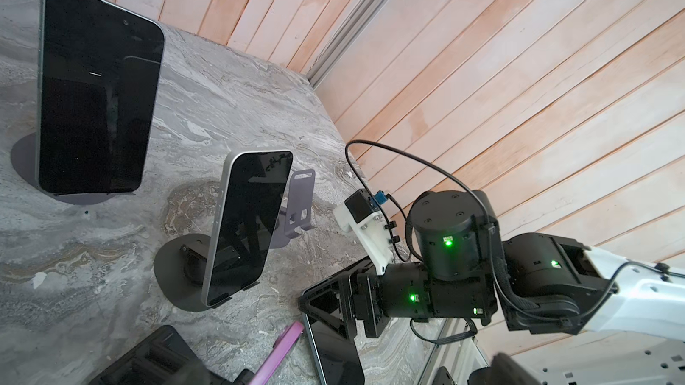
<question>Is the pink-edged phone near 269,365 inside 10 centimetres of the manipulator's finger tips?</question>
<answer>Yes</answer>
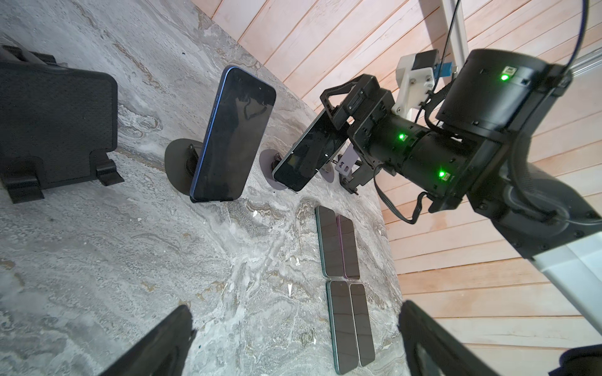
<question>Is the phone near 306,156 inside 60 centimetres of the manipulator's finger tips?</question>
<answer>Yes</answer>
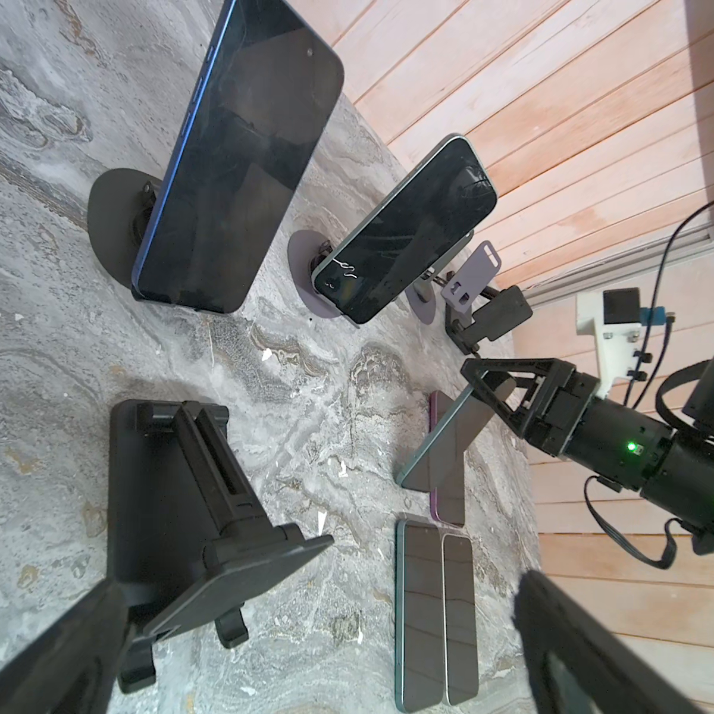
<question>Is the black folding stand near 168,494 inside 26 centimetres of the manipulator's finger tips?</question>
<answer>Yes</answer>
